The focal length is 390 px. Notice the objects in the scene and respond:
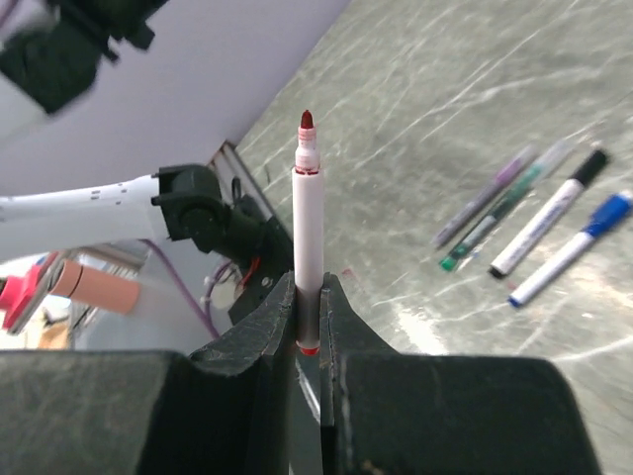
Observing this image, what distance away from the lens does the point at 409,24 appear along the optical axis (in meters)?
0.523

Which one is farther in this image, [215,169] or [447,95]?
[215,169]

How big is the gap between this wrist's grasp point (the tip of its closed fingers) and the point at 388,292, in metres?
0.233

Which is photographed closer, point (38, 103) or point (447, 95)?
point (38, 103)

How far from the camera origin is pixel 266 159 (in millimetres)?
627

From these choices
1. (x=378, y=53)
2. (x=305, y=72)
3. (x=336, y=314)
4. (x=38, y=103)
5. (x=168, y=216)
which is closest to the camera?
(x=336, y=314)

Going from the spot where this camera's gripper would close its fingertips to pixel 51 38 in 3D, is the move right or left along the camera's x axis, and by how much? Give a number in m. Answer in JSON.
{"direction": "left", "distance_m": 0.195}

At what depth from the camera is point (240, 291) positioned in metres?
0.512

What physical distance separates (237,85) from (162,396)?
2.409 ft

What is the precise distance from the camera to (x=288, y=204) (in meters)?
0.536

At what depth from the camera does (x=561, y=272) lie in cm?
27.9

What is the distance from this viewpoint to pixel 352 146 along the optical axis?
495 mm

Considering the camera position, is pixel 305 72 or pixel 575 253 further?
pixel 305 72

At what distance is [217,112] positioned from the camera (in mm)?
706

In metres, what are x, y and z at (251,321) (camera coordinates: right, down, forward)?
(-0.018, 0.021, 0.096)

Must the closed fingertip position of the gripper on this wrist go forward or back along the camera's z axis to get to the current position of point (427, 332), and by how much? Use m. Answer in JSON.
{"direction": "forward", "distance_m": 0.178}

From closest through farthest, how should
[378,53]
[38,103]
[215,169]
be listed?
[38,103], [378,53], [215,169]

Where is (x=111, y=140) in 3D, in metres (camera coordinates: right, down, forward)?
(-0.364, -0.163, 0.659)

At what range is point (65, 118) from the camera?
61.5 cm

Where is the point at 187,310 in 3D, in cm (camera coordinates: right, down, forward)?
(-20.7, 11.3, 58.9)

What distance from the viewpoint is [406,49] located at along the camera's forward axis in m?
0.503

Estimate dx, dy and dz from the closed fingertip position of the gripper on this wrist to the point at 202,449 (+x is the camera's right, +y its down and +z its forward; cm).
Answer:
(-0.7, 0.3, -11.0)

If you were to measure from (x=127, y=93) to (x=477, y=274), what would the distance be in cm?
60.7

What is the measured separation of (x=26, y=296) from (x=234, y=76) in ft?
3.204

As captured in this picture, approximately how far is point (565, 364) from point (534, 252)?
0.083 m

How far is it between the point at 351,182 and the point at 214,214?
0.165 m

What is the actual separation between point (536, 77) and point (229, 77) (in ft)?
1.652
